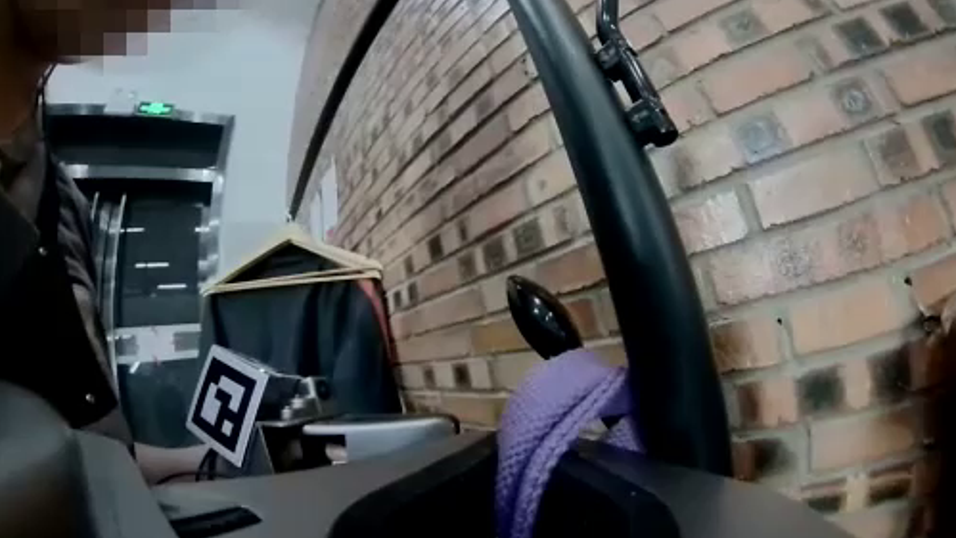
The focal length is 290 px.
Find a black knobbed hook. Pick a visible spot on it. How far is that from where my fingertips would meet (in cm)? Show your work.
Where the fingertips would meet: pixel (500, 410), depth ≈ 10.7 cm
Black knobbed hook: pixel (543, 318), depth ≈ 12.1 cm
Forward = object depth - fingertip depth = 12.1 - 10.7 = 1.4 cm
Right of the fingertips ≈ 1.8 cm
Down from the fingertips ≈ -3.4 cm
Distance = sqrt(forward^2 + right^2 + down^2) = sqrt(1.4^2 + 1.8^2 + (-3.4)^2) = 4.1 cm
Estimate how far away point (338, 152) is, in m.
0.977
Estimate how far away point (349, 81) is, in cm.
35.9
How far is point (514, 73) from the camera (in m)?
0.407
